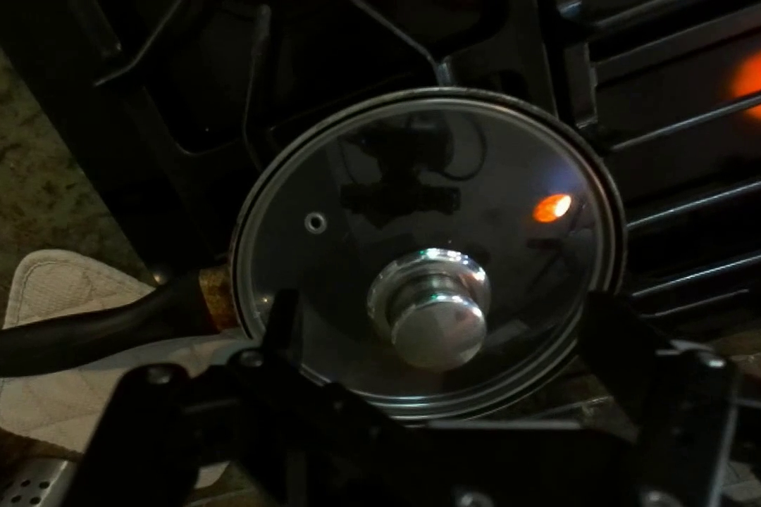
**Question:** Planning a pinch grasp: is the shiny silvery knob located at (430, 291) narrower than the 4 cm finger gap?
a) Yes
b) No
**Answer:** b

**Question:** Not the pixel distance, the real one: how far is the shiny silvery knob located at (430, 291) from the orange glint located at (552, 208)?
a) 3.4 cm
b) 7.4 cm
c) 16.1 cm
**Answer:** b

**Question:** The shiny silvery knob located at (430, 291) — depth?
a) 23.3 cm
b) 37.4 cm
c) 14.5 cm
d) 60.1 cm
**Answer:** a

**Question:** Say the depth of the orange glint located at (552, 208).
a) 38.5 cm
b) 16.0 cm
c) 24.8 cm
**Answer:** c

